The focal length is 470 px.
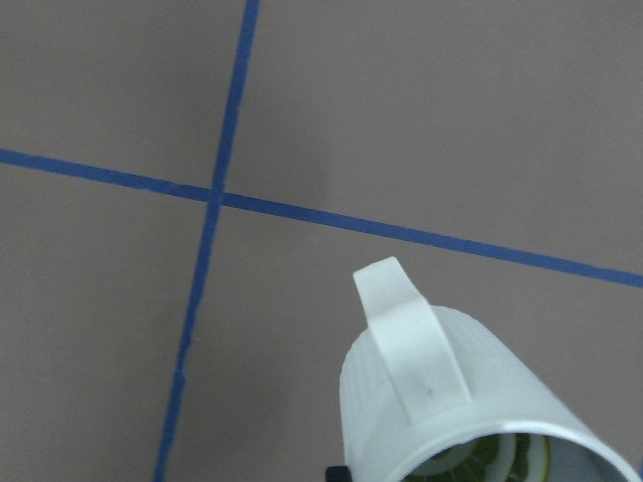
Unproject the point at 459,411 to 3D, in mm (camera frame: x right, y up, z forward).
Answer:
(42, -51, 143)

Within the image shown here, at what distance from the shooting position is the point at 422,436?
13.9cm

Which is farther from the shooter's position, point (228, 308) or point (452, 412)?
point (228, 308)

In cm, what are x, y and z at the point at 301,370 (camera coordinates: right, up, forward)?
(-1.5, -9.7, 35.9)

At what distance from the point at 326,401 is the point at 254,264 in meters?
0.120

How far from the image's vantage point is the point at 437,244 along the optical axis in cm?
35.4

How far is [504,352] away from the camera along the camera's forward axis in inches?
7.54

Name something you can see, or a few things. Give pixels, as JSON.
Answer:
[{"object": "small yellow-green lemon", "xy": [488, 461]}]

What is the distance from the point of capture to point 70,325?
0.345 meters

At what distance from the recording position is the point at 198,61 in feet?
1.086

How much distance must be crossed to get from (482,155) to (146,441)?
33.5cm

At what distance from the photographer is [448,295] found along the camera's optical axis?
35.9 centimetres

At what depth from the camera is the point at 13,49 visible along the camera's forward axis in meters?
0.322

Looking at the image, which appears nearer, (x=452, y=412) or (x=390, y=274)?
(x=452, y=412)

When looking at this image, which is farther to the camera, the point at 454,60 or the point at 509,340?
the point at 509,340

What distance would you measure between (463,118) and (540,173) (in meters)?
0.072

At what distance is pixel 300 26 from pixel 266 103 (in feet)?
0.195

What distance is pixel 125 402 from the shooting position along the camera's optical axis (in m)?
0.354
